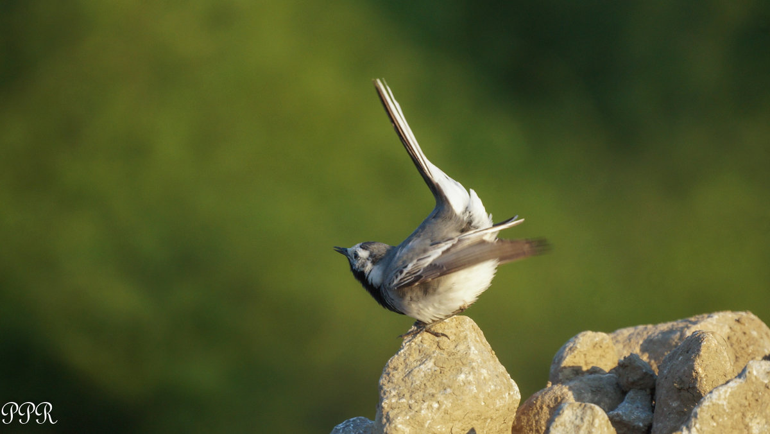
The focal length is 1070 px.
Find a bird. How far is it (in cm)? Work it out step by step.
Position in the image: (436, 245)
Edge pixels: (380, 79), (443, 335)
Apparent size = sqrt((443 - 380)**2 + (335 - 79)**2) = 264 px
Real size ~ 16.7 cm
Depth = focal length * real size / apparent size = 1070 * 16.7 / 264 = 67.7 cm
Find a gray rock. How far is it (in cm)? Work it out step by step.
Position in the image: (582, 356)
Edge pixels: (549, 372), (613, 344)
Apparent size = sqrt((613 - 549)**2 + (372 - 344)**2) = 70 px
Real size ~ 4.7 cm
Depth = focal length * real size / apparent size = 1070 * 4.7 / 70 = 71.8 cm
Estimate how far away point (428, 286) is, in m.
0.67
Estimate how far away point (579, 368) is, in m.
0.71
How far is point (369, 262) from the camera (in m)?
0.73
